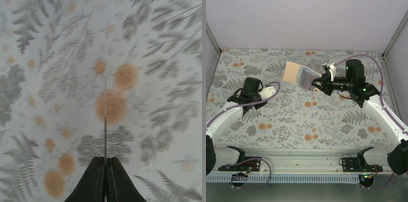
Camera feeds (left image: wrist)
**Question:** distance camera pixel <170, 182>
Use meters.
**Answer:** It's roughly 0.186 metres from the lens.

**Question:** Is pixel <152, 81> nearer than 0.1 metres to the camera or not?
**Answer:** no

**Question:** If I'm looking through this camera, how far away is pixel <159, 64>? Use meters.
**Answer:** Depth: 0.196 metres.

**Question:** Find the distance between pixel <37, 146> and the camera. Use meters.
**Answer:** 0.287 metres from the camera.

**Question:** Depth reading at pixel <54, 56>? Use meters.
**Answer:** 0.274 metres.

**Question:** Where along the depth axis is pixel <178, 98>, counting from the camera? Use meters.
**Answer:** 0.185 metres or so.

